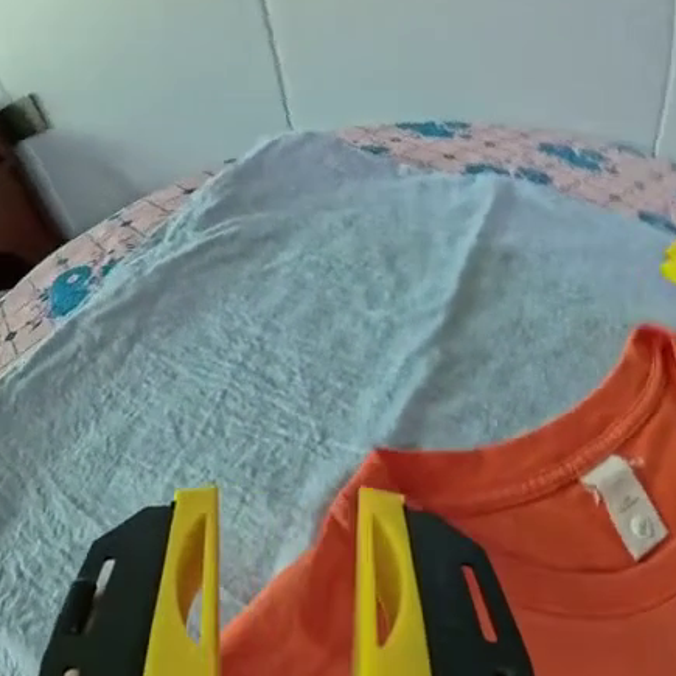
[request] distance camera the surface at (479, 445)
Use centimetres. Round it.
[reply] 26 cm
[request] distance camera the surface at (456, 209)
Use centimetres. Round it.
[reply] 48 cm
[request] distance camera the surface at (515, 369)
Use centimetres. Round it.
[reply] 31 cm
